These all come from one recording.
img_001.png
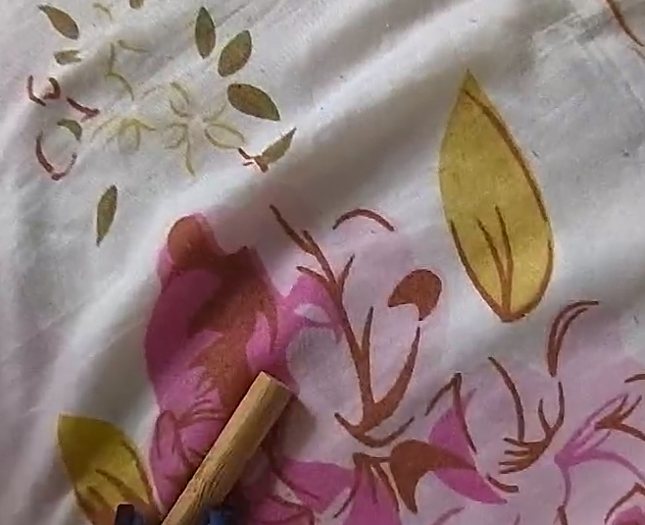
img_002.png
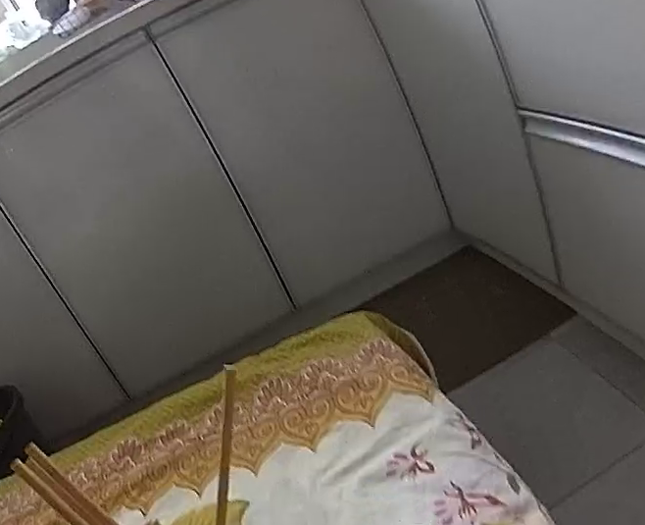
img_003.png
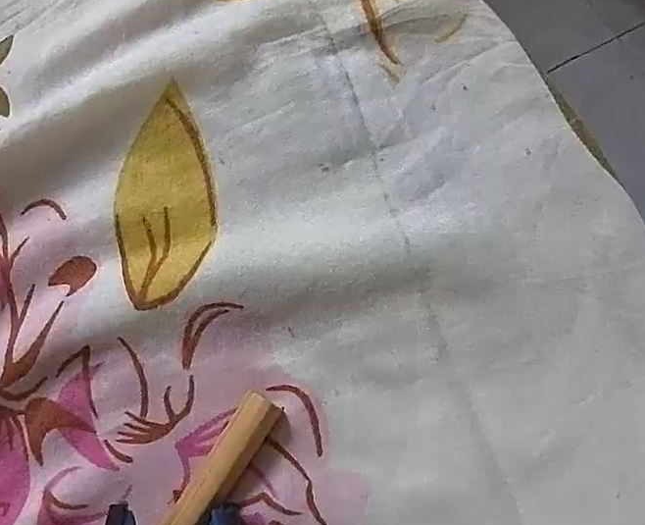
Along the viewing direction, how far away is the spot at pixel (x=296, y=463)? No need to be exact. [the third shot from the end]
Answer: Depth: 0.12 m.
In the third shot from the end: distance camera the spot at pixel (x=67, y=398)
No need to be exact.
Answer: About 0.12 m from the camera.
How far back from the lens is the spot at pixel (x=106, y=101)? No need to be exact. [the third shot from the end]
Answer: Approximately 0.14 m.
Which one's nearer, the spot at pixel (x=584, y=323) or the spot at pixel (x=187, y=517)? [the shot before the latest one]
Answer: The spot at pixel (x=187, y=517) is nearer.
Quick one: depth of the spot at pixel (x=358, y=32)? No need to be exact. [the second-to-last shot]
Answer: I'd say 1.15 m.
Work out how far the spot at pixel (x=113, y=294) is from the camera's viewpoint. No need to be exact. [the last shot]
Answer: I'd say 0.13 m.
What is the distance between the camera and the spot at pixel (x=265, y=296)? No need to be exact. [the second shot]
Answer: That's 1.26 m.
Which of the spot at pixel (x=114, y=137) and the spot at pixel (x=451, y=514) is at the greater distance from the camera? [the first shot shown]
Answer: The spot at pixel (x=114, y=137), it's more distant.
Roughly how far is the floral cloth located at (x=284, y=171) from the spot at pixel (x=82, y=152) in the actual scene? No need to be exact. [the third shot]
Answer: Just about 0.05 m.
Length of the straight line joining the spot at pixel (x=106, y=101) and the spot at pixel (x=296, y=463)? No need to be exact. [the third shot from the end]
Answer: Best guess: 0.10 m.
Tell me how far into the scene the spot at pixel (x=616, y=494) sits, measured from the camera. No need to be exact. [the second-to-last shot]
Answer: 0.72 m.
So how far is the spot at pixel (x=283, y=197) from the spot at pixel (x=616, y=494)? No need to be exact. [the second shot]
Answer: Best guess: 0.81 m.
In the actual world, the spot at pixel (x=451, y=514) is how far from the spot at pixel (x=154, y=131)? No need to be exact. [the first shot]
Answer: ~0.11 m
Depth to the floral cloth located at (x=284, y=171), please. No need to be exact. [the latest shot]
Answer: Approximately 0.13 m.
